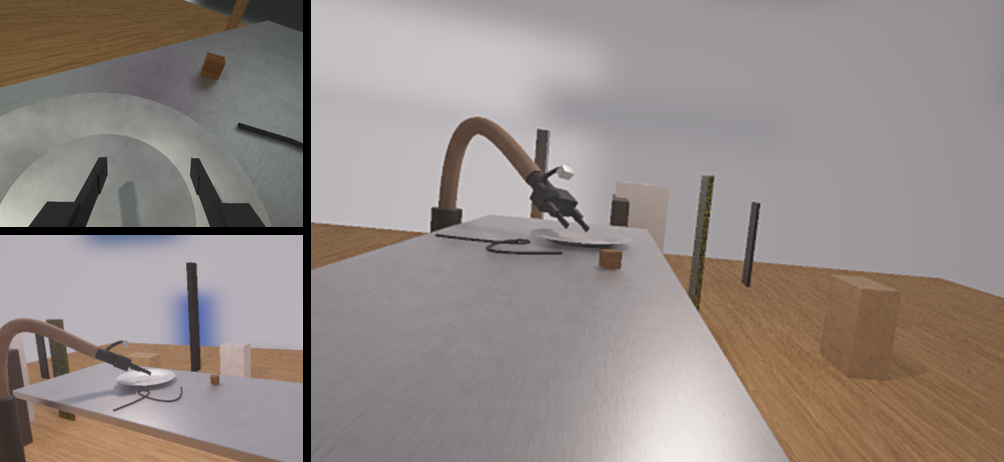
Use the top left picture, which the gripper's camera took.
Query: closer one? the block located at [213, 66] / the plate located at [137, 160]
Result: plate
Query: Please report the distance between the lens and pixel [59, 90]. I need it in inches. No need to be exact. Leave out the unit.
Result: 10
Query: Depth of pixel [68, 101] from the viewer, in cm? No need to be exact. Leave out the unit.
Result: 21
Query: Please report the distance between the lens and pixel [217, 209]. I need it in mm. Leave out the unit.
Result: 89
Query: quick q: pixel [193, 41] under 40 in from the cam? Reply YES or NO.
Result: YES.
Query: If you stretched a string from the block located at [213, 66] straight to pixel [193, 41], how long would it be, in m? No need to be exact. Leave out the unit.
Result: 0.17
